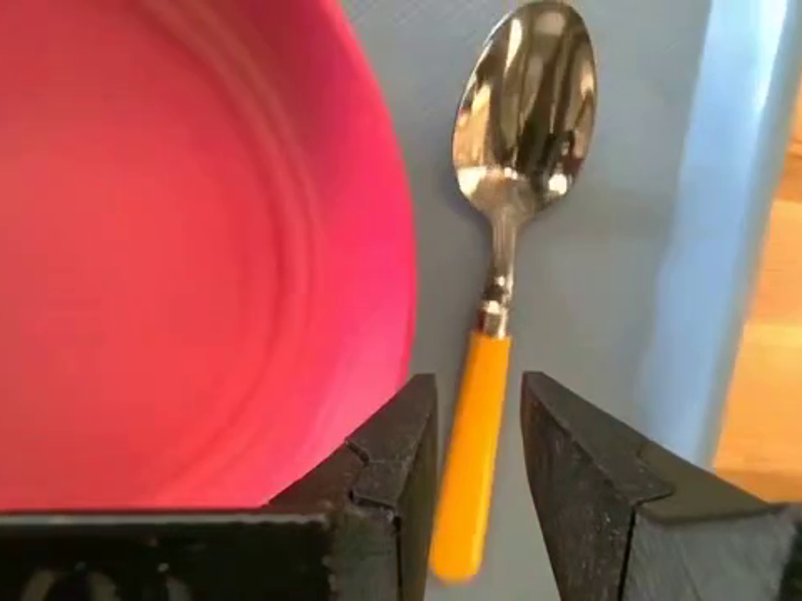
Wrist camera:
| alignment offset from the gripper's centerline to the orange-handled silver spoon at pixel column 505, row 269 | 13 mm to the right, then 4 mm up |
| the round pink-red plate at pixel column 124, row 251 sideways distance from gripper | 104 mm to the left |
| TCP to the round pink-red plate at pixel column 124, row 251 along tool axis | 63 mm |
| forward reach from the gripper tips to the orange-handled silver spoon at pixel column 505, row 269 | 71 mm |
